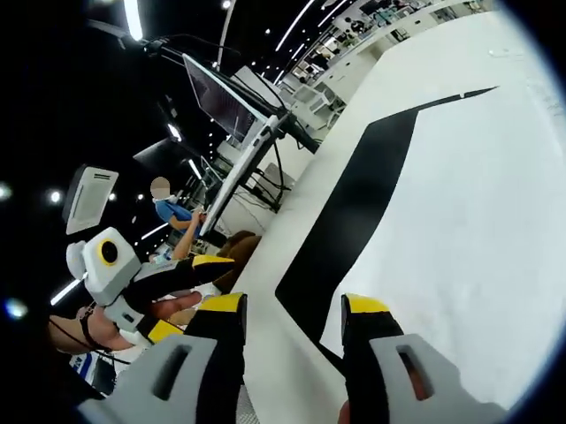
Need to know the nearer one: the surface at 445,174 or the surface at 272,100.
That's the surface at 445,174.
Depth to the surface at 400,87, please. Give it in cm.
The surface at 400,87 sits about 25.9 cm away.
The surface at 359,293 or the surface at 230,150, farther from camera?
Farther: the surface at 230,150
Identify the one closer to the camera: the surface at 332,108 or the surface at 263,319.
the surface at 263,319
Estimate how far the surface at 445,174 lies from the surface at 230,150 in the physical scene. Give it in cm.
Estimated: 559.1 cm.
